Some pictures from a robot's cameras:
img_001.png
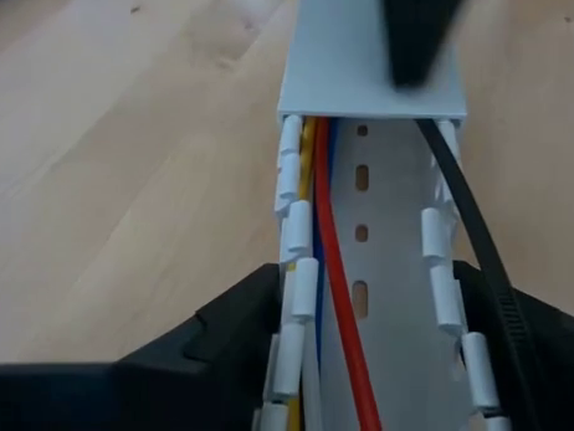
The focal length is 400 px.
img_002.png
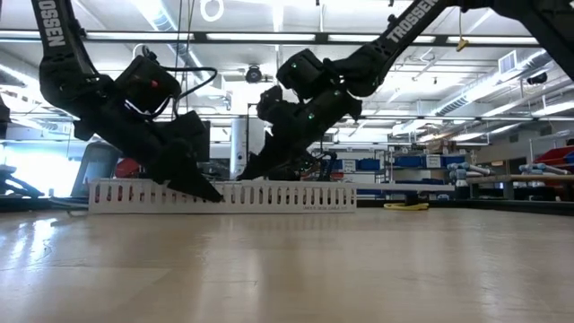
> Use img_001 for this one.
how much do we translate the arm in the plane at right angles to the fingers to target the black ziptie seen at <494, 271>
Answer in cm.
right: 2.5 centimeters and up: 1.4 centimeters
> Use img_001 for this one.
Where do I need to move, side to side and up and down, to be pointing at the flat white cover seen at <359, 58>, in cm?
left: 0.2 centimeters and up: 5.7 centimeters
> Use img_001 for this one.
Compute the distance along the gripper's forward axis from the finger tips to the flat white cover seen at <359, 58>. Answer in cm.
4.0 centimeters
